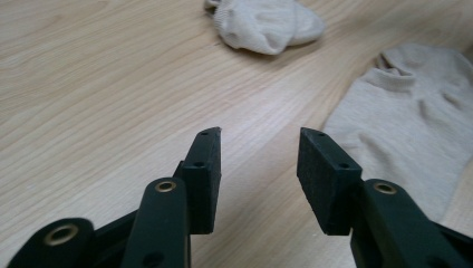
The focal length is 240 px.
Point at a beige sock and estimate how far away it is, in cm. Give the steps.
Location: (264, 25)
Endpoints: (216, 27), (324, 27)
Apparent span = 324 - 216 = 108 px
Real span ~ 9.4 cm
Distance from the camera = focal length * real span / apparent span = 240 * 9.4 / 108 = 20.9 cm
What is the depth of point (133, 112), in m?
0.16
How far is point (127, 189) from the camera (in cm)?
13.5
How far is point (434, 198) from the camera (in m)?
0.14
